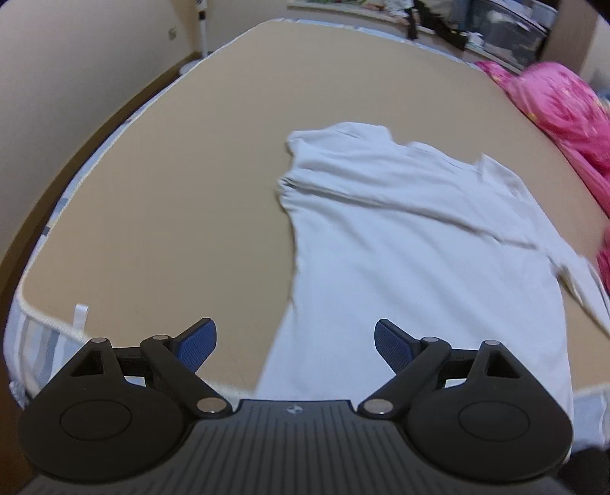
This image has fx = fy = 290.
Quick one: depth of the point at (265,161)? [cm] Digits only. 41.2
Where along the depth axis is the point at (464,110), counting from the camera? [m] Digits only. 0.625
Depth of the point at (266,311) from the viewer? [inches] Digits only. 11.6
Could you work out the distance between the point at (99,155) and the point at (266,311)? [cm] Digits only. 45.2
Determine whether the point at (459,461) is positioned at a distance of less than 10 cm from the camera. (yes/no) Yes
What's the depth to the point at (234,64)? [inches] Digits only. 25.2
